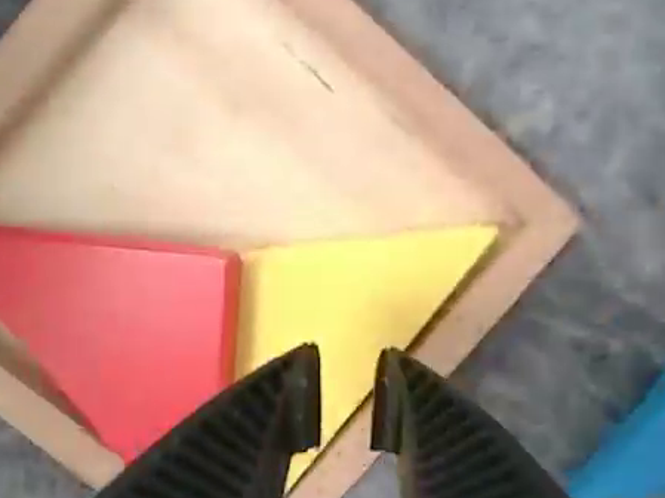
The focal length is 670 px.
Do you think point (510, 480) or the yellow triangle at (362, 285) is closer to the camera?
Pretty sure it's point (510, 480).
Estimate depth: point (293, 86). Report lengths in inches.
It's about 6.1 inches away.
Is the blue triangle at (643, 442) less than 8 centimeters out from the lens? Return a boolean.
false
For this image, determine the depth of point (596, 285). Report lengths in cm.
About 16.4 centimeters.
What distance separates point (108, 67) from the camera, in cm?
Maybe 15.4 centimeters.
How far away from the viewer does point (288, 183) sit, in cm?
Approximately 15.7 centimeters.
